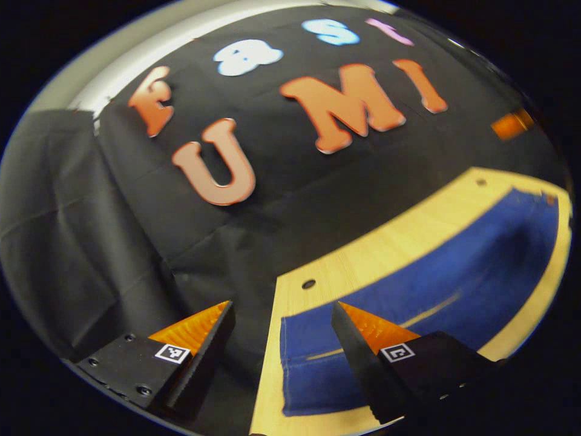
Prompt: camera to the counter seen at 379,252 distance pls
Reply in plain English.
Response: Relative to the camera, the counter seen at 379,252 sits at a depth of 56.8 centimetres.

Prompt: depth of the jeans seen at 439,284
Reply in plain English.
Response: The photo places the jeans seen at 439,284 at a depth of 30.6 centimetres.

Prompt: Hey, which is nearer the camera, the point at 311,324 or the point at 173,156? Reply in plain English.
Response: From the camera's viewpoint, the closer of the point at 311,324 and the point at 173,156 is the point at 311,324.

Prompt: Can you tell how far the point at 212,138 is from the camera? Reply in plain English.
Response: From the viewpoint of this photo, the point at 212,138 is 49.9 centimetres away.

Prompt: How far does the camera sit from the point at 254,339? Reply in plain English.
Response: Along the camera's viewing axis, the point at 254,339 is 72.1 centimetres out.

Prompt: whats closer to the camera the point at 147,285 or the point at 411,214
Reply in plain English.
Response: Comparing the point at 147,285 with the point at 411,214, the nearer to the camera is the point at 147,285.

